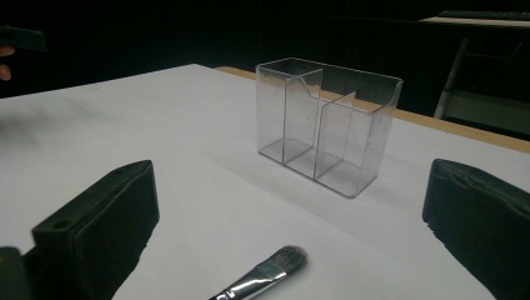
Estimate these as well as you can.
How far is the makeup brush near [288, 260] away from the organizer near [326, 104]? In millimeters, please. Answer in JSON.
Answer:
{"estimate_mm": 127}
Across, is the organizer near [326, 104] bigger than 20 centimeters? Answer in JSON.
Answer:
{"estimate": false}
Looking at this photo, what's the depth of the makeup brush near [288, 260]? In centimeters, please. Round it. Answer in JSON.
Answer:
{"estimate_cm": 18}
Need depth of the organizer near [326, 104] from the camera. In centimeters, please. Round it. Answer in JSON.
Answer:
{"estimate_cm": 23}
